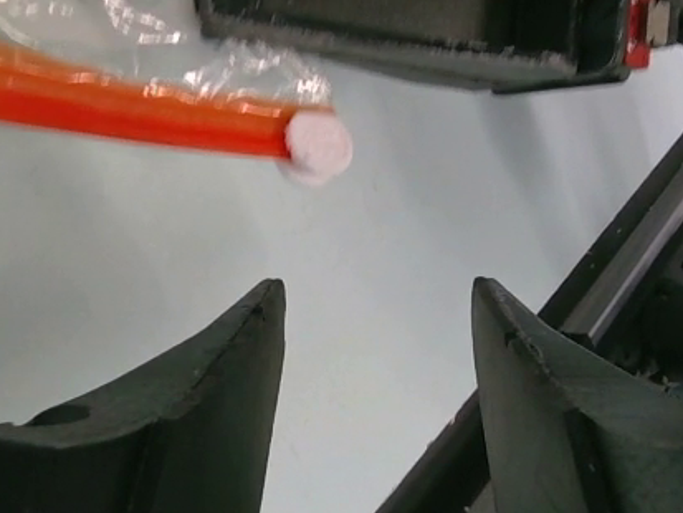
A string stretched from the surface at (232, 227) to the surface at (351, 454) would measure 10cm.
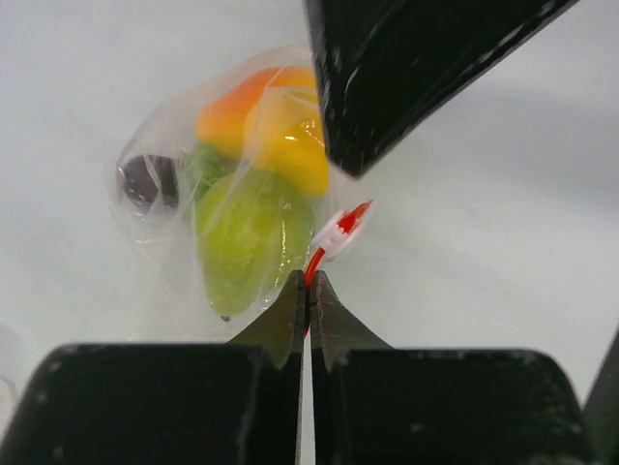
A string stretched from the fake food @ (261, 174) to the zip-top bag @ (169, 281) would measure 15cm.
